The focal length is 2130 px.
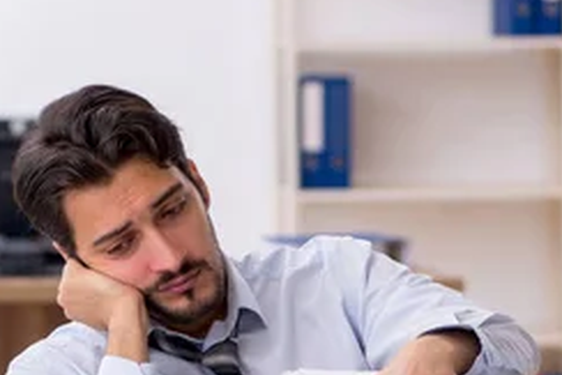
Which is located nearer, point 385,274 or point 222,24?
point 385,274

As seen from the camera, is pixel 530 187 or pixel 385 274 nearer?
pixel 385 274

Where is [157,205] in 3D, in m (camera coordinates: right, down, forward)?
(-0.14, 0.02, 2.46)

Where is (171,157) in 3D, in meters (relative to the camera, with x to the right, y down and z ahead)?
(-0.13, -0.03, 2.49)

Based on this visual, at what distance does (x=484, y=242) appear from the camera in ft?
22.3

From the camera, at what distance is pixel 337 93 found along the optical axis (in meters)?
6.35

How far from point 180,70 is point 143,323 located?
13.7 ft

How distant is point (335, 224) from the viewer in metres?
6.72

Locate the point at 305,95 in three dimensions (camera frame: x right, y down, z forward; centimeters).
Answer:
(7, -27, 633)

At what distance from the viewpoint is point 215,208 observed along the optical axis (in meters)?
6.66

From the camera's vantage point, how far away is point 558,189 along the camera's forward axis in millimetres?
6520

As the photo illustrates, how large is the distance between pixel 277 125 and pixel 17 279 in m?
1.40

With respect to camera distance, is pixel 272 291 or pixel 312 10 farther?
pixel 312 10

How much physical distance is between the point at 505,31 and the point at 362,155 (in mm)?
618

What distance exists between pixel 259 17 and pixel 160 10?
308 mm

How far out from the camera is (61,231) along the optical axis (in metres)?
2.50

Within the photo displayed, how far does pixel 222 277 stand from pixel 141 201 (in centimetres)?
15

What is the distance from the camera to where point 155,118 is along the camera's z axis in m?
2.49

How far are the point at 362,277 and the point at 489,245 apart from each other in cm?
421

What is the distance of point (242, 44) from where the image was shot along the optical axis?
6633mm

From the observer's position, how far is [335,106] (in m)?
6.36
